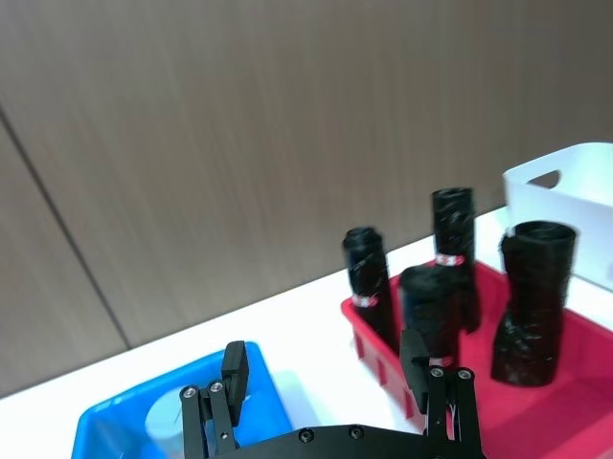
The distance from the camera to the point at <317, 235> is 58 centimeters.
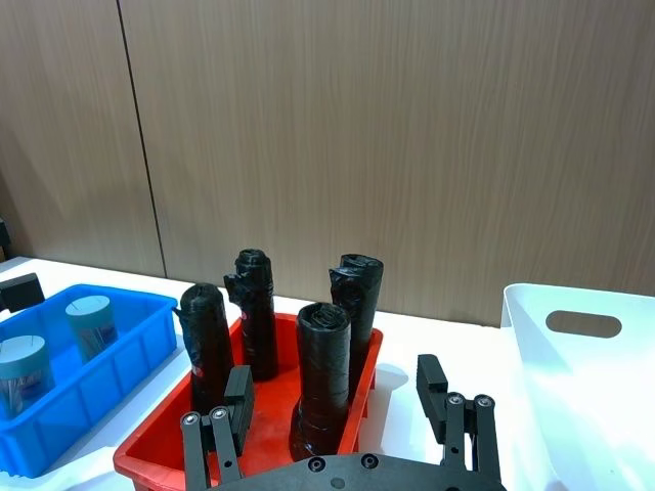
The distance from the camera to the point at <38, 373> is 42 centimeters.
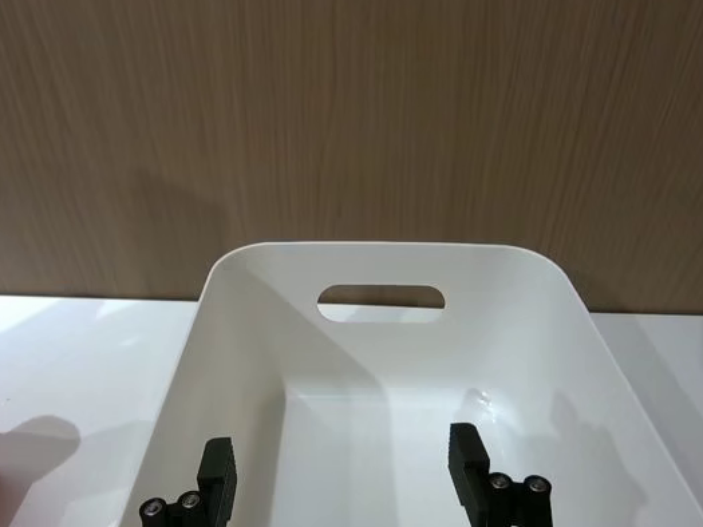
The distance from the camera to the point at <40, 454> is 32 centimeters.
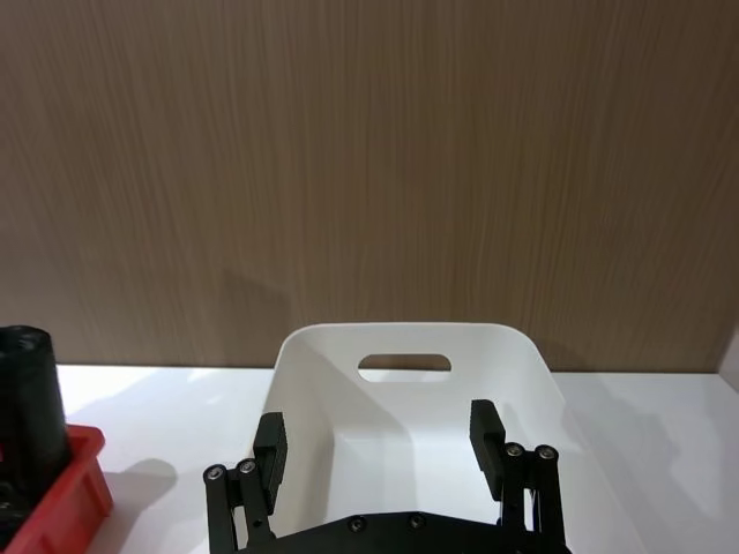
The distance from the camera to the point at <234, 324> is 48 centimeters.
